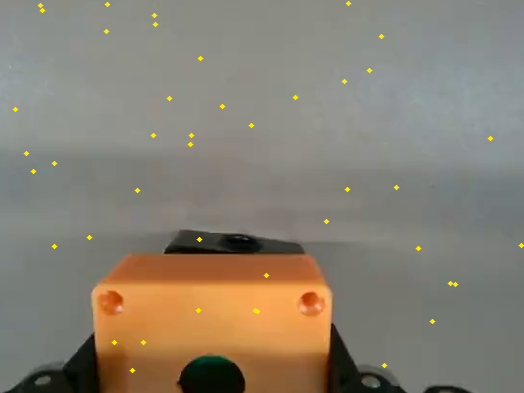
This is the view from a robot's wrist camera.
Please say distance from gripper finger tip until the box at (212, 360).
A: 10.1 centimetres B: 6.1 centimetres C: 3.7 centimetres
C
